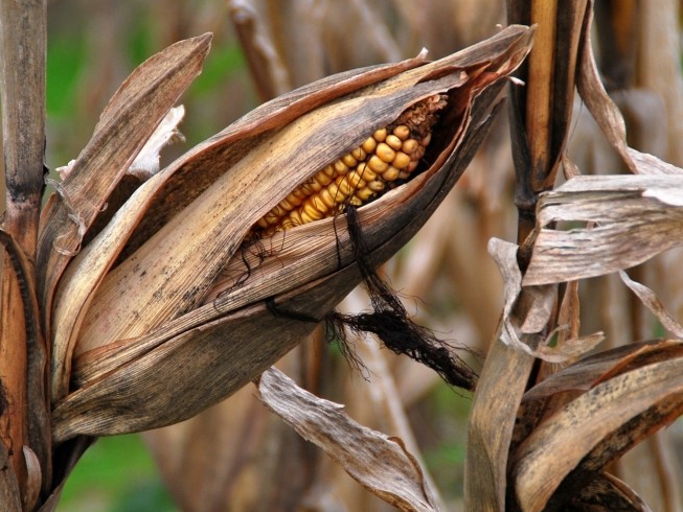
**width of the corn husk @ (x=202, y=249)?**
9.1 centimeters

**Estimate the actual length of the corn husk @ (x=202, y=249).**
25.6 centimeters

